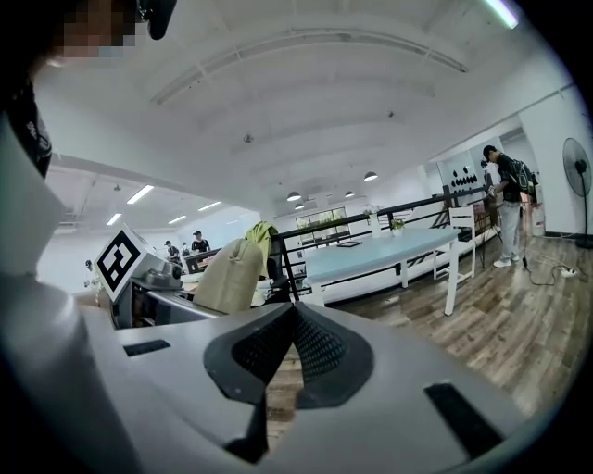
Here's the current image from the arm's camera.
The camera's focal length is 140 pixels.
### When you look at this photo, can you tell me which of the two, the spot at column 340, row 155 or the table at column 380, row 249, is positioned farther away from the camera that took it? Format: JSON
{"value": "spot at column 340, row 155"}

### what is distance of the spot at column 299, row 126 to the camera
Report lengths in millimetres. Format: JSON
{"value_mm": 3155}

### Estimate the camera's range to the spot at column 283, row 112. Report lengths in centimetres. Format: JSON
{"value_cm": 257.6}

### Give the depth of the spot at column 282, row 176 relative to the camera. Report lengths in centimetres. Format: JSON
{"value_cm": 535.9}

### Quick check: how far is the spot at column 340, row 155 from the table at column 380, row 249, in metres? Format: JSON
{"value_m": 5.002}

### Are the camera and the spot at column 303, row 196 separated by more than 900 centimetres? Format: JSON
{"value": false}

